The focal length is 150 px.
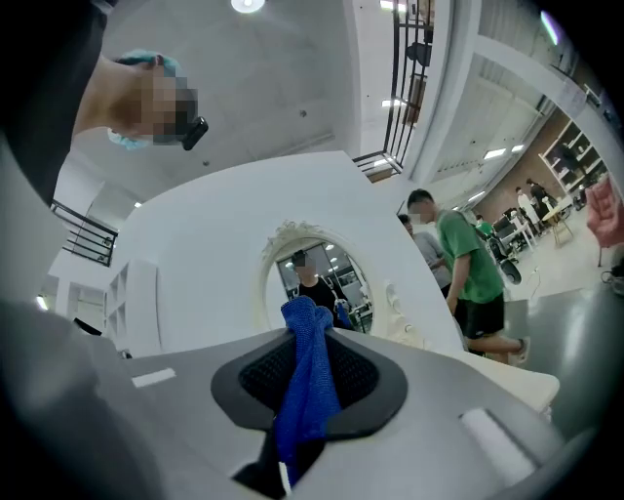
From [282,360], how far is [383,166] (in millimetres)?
3884

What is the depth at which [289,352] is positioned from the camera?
0.083m

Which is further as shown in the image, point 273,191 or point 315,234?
point 273,191

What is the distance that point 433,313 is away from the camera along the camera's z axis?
464mm

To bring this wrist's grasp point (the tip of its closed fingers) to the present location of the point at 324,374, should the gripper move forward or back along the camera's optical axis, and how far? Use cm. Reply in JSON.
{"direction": "back", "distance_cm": 3.2}

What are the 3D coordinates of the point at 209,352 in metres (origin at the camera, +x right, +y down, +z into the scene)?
(-0.051, 0.049, 0.057)

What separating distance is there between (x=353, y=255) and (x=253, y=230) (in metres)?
0.529

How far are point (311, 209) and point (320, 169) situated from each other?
0.321m

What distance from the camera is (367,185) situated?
29.34 inches

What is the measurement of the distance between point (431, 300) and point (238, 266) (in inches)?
35.43

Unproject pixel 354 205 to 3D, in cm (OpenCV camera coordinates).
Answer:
(21.7, -24.3, 70.6)

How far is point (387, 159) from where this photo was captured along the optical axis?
2.853 m

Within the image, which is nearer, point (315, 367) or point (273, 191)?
point (315, 367)

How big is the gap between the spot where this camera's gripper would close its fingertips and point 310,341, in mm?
17

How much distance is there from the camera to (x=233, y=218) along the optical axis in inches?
32.88

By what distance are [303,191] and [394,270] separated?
61.6 cm

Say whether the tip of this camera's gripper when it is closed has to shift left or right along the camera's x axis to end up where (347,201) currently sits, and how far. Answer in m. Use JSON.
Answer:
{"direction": "right", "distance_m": 0.193}

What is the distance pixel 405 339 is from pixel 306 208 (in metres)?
0.726

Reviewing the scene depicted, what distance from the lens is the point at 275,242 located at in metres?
0.667

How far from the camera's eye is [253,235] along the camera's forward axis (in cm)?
75.3

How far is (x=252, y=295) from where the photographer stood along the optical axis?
2.021 feet

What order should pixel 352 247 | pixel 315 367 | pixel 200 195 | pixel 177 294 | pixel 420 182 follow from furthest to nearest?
1. pixel 420 182
2. pixel 200 195
3. pixel 177 294
4. pixel 352 247
5. pixel 315 367

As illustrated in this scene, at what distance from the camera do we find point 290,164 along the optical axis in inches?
36.08

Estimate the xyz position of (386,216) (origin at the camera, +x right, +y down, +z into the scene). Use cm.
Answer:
(36.5, -18.3, 65.9)

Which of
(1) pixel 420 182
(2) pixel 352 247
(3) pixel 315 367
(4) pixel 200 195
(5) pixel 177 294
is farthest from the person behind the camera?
(1) pixel 420 182

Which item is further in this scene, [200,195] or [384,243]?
[200,195]

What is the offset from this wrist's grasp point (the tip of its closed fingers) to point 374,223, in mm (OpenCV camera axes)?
(305, -198, 547)
